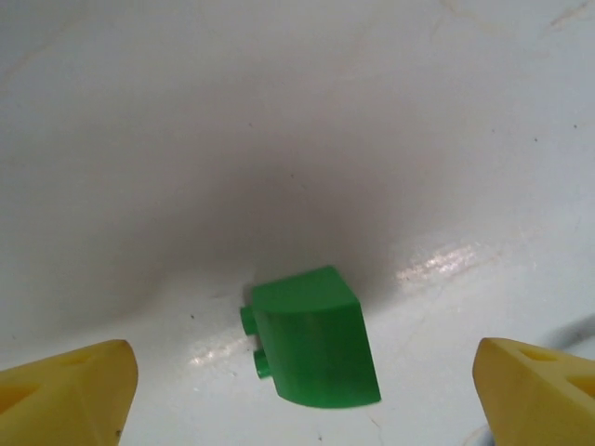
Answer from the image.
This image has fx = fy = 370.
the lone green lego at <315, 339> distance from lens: 9.8 cm
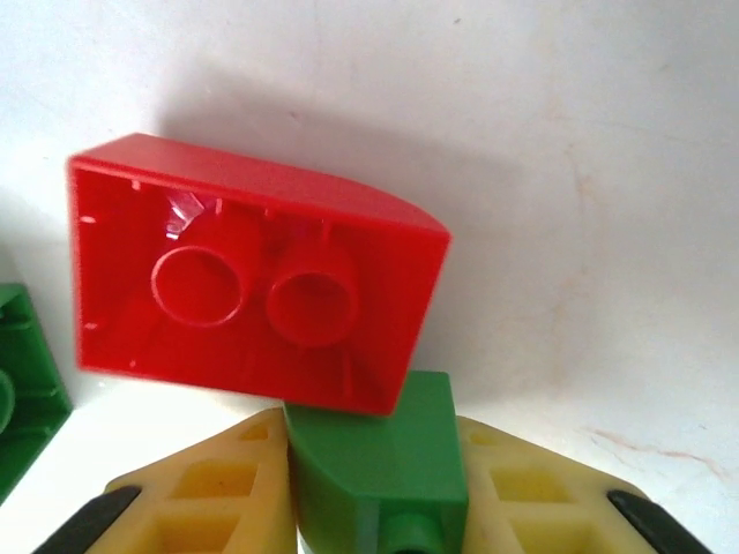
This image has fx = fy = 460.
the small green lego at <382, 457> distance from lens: 6.8 cm
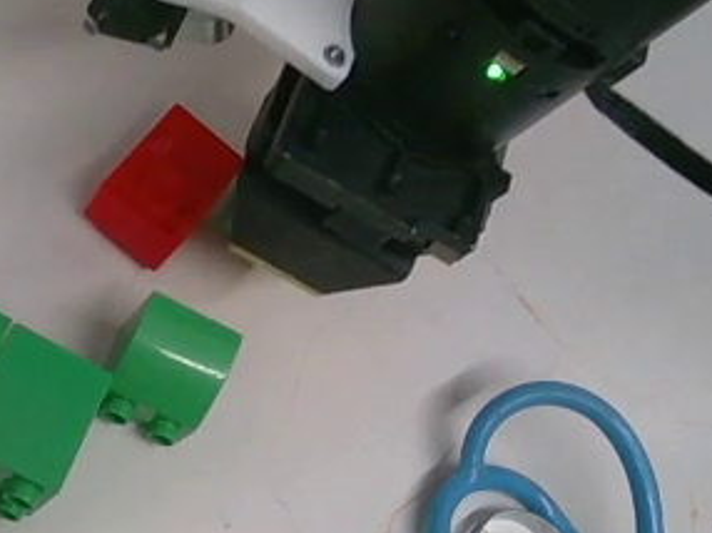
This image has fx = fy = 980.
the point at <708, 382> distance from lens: 45.5 cm
